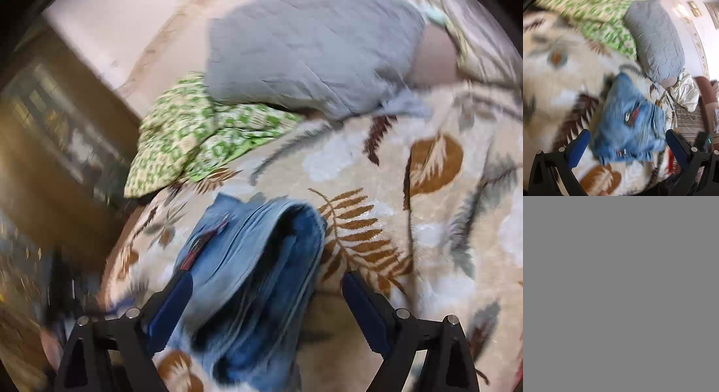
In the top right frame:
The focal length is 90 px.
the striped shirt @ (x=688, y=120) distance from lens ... 0.65 m
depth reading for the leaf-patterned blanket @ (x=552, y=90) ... 0.15 m
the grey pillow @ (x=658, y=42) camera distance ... 0.41 m
